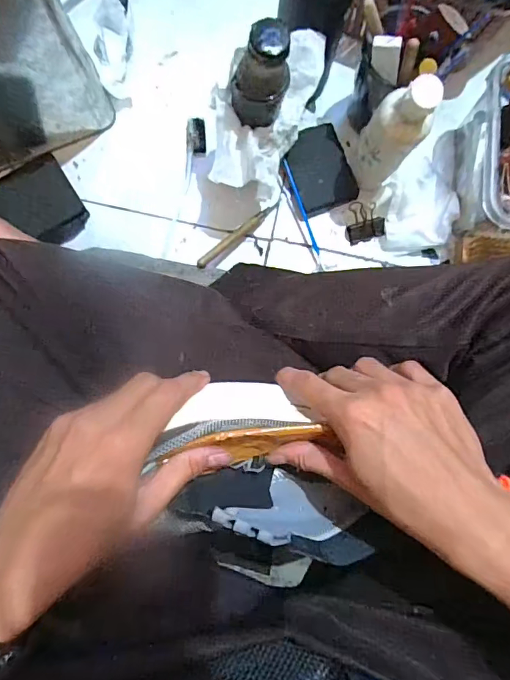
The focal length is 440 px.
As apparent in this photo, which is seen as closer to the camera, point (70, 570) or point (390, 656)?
point (70, 570)

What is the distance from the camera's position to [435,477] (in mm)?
248

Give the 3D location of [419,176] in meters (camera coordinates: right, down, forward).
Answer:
(0.182, -0.182, 0.494)

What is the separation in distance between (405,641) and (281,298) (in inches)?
11.17

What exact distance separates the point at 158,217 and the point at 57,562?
375 millimetres

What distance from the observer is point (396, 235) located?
0.500 meters

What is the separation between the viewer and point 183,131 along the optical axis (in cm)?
51.6

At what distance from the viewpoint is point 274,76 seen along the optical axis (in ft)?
1.196

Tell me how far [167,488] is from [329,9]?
1.439ft

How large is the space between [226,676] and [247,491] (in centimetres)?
11.9

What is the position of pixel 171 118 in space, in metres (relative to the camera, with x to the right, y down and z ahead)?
(-0.097, -0.257, 0.517)

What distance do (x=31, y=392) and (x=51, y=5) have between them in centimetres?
29.9

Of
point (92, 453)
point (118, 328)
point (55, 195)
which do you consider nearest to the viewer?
point (92, 453)

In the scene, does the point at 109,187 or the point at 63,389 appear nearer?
the point at 63,389

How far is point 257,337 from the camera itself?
0.386 metres

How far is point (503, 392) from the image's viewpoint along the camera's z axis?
33.2cm

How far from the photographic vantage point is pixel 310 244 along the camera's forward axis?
502mm

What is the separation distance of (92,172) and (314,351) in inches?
13.10

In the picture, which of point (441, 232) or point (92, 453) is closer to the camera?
point (92, 453)

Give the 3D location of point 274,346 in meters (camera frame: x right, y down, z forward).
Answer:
(0.017, 0.006, 0.387)

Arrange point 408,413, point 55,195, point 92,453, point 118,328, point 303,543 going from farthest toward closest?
1. point 55,195
2. point 118,328
3. point 303,543
4. point 408,413
5. point 92,453

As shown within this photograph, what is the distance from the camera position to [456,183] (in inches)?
20.06

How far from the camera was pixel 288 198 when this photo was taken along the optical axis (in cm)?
50.8
